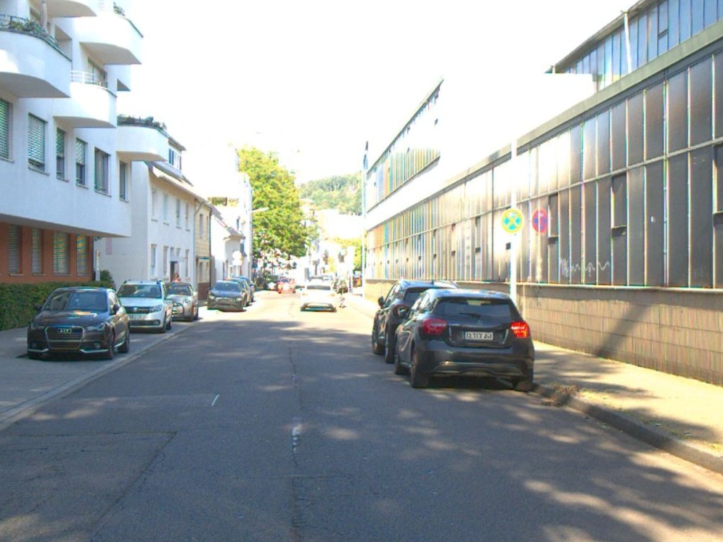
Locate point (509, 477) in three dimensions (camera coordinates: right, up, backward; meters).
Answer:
(1.17, -1.56, -9.39)

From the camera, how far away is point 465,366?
1704 cm

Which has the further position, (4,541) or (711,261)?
(711,261)

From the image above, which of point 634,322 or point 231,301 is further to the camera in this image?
point 231,301

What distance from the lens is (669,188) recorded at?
59.8 feet

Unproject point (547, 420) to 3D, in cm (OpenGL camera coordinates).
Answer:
(213, -164, -1357)

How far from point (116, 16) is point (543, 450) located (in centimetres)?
3291

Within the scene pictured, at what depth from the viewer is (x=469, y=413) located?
14.1 metres

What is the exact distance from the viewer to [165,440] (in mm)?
11530

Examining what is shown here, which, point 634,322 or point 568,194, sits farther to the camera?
point 568,194

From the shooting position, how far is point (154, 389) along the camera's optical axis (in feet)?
55.1

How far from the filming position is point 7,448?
1123 centimetres

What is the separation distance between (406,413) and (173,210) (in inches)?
1989

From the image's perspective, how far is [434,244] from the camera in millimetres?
46110

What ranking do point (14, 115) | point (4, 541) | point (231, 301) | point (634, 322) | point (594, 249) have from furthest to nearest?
point (231, 301) > point (14, 115) > point (594, 249) > point (634, 322) > point (4, 541)

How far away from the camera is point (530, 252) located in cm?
2819

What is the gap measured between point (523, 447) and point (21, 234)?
30.2 m

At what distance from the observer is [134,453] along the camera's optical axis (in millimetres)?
10662

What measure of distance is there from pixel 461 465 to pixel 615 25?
3266 centimetres

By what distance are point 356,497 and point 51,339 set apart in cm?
1564

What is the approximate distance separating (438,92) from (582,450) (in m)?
35.1

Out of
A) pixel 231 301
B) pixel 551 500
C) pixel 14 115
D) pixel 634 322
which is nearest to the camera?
pixel 551 500

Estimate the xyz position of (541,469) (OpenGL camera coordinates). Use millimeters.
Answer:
(1517, -1597, -9962)
